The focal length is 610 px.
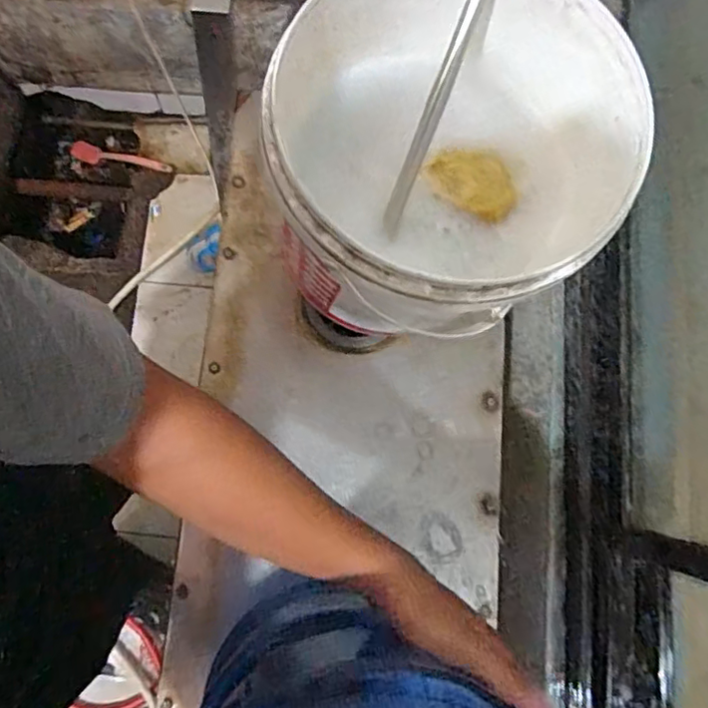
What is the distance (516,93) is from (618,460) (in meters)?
0.403

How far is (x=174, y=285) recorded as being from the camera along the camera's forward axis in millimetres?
1401

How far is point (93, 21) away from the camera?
3.508 feet

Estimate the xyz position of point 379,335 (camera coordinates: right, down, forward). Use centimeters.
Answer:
(2.7, -2.6, 76.5)

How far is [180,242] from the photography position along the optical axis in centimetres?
140.7

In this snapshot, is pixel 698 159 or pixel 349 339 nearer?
pixel 698 159

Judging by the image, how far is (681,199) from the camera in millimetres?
641

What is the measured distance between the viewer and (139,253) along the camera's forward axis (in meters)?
1.428

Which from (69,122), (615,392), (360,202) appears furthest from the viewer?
(69,122)

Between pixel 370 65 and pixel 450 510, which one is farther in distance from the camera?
pixel 450 510

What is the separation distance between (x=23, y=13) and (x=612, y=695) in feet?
4.579

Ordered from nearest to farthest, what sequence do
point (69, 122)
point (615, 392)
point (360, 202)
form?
1. point (360, 202)
2. point (615, 392)
3. point (69, 122)

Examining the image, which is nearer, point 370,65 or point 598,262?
point 370,65

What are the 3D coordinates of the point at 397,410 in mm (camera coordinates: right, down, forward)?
(47, 64, 758)

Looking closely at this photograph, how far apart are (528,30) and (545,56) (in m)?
0.029

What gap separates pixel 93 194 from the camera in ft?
4.847

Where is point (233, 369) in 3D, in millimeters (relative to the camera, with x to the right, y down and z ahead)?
(-147, 16, 725)

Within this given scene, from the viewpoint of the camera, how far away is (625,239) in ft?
2.372

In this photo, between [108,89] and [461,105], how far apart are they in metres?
1.028

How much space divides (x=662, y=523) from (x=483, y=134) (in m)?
0.422

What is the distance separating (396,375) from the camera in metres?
0.765

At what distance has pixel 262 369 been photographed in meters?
0.735

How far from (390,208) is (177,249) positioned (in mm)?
934
